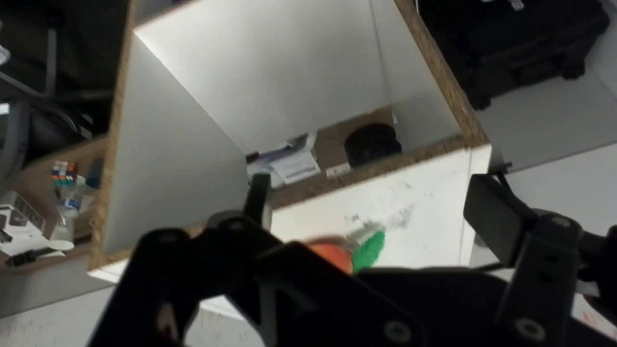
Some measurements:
Query: Depth to pixel [236, 174], please.
Result: 56.0 centimetres from the camera.
Query: What's the depth to the linkage seen at [309, 284]?
Result: The depth is 8.1 centimetres.
Query: farther from camera: pixel [506, 259] than pixel [556, 253]? Write 1 for yes and 0 for no.
Result: 1
Query: How far back from the lens is pixel [301, 68]?
Result: Roughly 50.4 centimetres from the viewpoint.
Query: Where along the depth axis is pixel [215, 193], counting from the camera?
Result: Approximately 47.4 centimetres.
